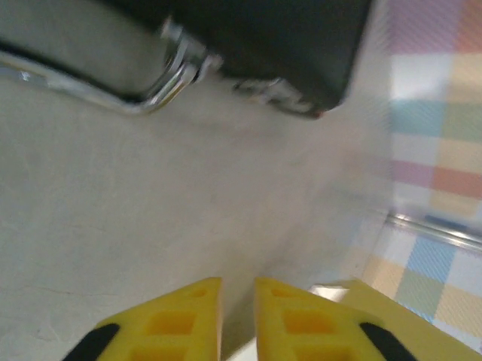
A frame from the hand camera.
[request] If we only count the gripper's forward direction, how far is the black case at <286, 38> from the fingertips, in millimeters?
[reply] 71 millimeters
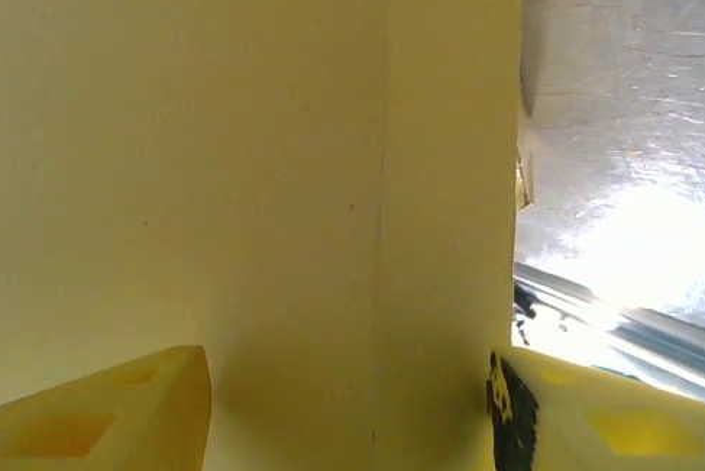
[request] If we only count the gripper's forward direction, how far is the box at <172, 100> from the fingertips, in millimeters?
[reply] 26 millimeters
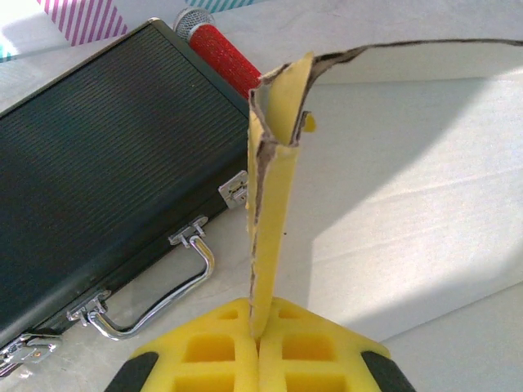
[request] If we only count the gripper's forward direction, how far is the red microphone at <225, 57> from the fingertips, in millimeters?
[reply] 278 millimeters
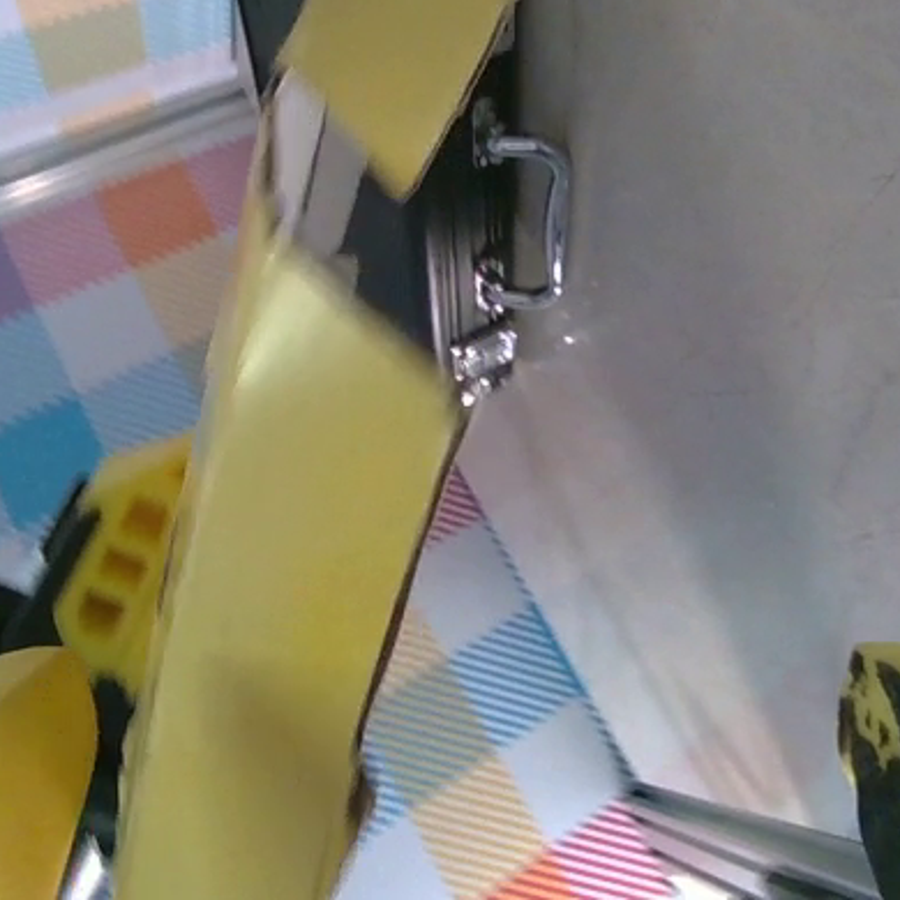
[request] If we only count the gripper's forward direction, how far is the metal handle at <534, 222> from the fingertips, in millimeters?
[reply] 377 millimeters
